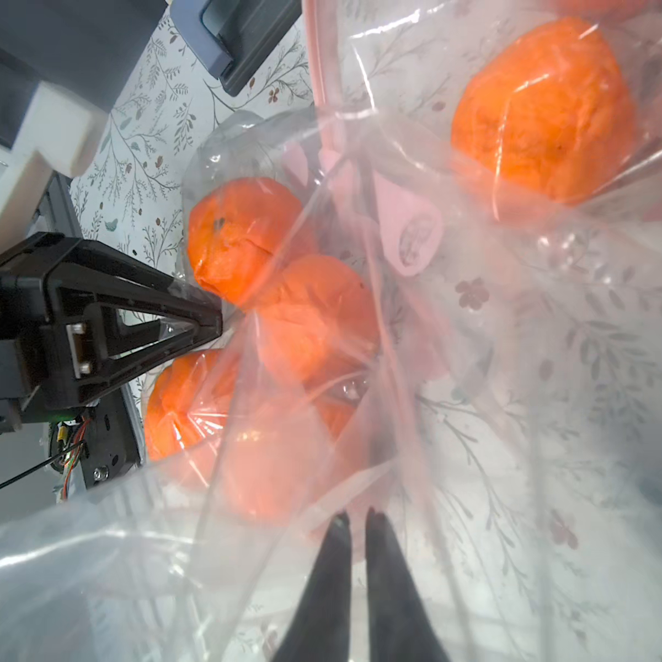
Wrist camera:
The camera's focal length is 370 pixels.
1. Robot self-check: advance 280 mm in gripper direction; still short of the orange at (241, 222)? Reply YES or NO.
NO
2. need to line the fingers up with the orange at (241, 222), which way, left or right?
From what I can see, left.
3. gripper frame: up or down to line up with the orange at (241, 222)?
It's up in the gripper's frame.
